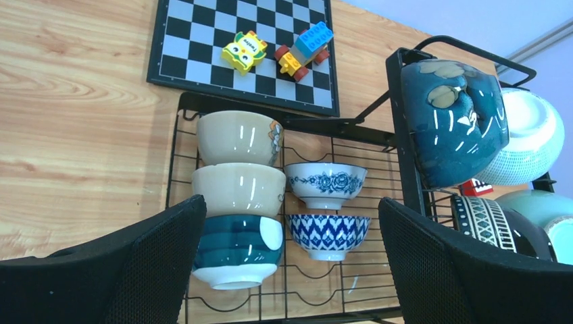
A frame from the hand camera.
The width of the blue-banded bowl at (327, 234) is 9.0 centimetres.
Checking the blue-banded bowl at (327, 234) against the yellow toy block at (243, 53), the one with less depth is the blue-banded bowl.
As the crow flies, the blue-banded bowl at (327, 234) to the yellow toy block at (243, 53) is 30.7 centimetres.
